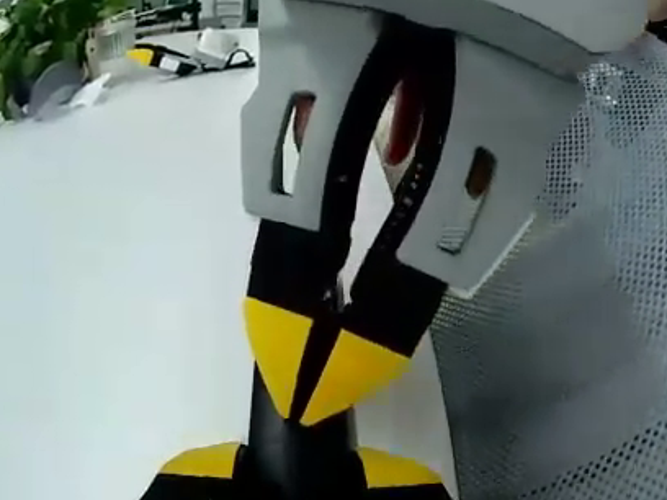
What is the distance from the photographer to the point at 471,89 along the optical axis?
0.232 feet

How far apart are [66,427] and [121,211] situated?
16.0 cm

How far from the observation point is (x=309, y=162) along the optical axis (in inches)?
3.33

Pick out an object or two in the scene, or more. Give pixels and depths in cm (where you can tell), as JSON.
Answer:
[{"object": "white table", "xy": [38, 281], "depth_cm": 15.6}, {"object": "white mesh sleeve", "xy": [644, 347]}, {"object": "potted plant", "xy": [48, 28]}]

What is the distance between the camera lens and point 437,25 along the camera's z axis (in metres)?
0.066

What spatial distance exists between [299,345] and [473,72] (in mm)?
87

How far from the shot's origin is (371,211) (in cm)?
24.6

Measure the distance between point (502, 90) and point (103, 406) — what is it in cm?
18.1

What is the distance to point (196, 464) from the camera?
77mm

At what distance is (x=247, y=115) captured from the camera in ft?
0.278

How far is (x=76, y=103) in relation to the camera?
0.397m

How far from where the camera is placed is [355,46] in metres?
0.072

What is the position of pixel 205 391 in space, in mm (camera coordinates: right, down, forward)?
(-54, 60, 131)

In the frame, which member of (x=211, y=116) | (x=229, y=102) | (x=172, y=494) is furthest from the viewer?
(x=229, y=102)

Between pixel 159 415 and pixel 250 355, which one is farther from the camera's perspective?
pixel 250 355

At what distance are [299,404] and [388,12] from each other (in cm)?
12.1

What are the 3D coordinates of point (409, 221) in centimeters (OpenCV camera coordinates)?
(1.9, -0.7, 8.5)

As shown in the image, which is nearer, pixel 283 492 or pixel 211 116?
pixel 283 492
